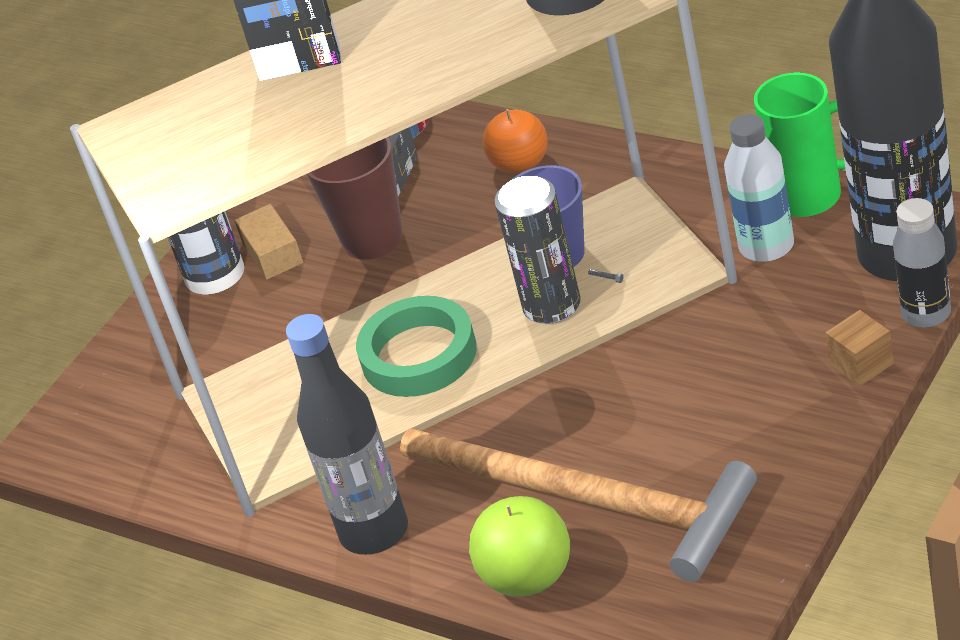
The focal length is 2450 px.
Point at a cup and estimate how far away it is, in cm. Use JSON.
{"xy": [362, 200], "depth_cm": 225.0}
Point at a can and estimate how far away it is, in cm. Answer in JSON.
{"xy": [538, 249], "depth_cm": 211.6}
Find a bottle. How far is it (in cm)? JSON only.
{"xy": [757, 192], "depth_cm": 214.0}
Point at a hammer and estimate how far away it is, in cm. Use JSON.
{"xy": [604, 492], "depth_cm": 199.3}
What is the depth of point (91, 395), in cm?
224.6
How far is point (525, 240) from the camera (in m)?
2.11
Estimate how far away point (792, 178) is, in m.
2.20
